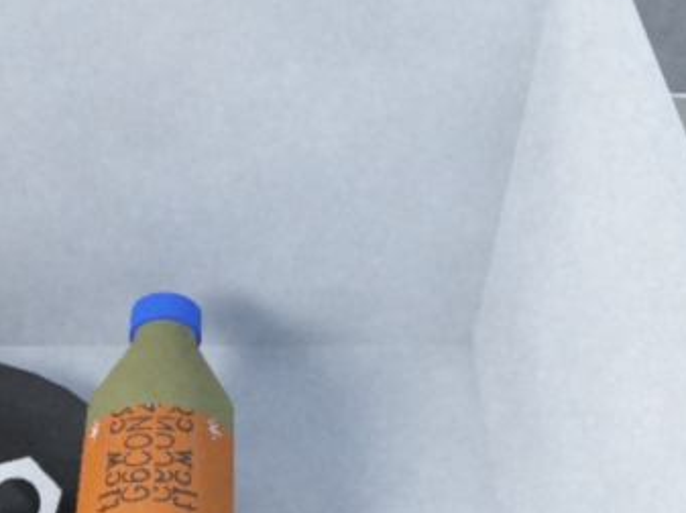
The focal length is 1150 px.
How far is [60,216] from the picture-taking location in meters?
0.463

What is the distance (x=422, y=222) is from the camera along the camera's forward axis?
480 mm

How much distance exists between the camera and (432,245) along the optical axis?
0.490 metres

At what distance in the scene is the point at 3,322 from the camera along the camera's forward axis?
509mm

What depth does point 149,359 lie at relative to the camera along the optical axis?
0.430 meters

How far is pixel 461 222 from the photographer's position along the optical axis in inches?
18.94

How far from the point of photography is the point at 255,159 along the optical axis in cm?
44.8

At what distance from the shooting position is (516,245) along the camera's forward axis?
45.4 centimetres
